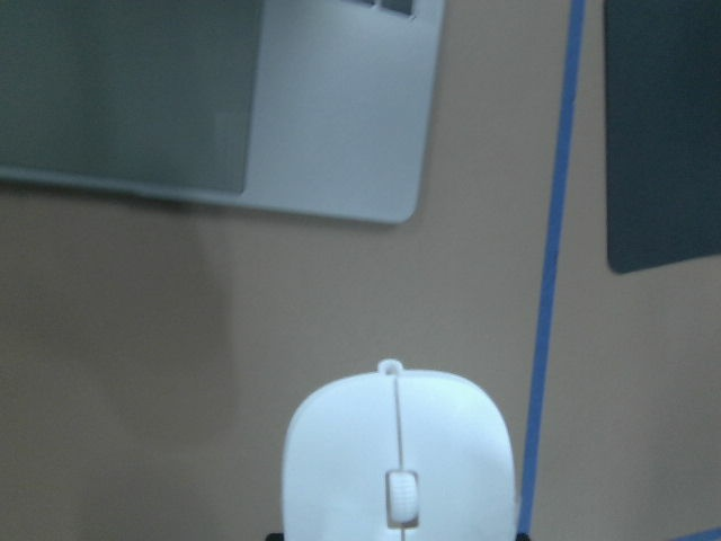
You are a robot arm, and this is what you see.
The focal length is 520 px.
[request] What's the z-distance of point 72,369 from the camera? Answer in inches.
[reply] 9 inches
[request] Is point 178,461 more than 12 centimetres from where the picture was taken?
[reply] yes
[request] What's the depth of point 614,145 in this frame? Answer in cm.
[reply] 31 centimetres
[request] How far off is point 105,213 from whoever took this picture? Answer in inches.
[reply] 9 inches
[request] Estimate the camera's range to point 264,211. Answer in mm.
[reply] 238 millimetres
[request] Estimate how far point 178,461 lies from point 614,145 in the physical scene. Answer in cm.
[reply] 29 centimetres
